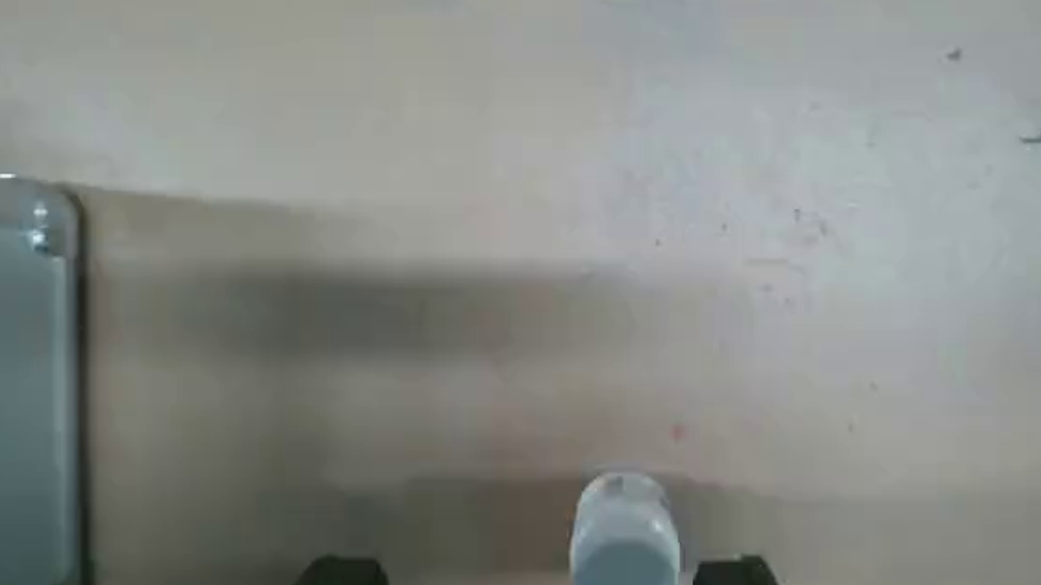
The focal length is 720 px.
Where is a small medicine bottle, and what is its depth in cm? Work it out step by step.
Location: (625, 560)
Opposite edges: (569, 555), (680, 555)
Apparent span = 680 - 569 = 111 px
Physical span ≈ 2.9 cm
Depth = focal length · physical span / apparent span = 720 · 2.9 / 111 = 18.8 cm
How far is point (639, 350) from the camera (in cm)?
23.8
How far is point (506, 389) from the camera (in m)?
0.24
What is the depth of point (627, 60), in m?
0.23
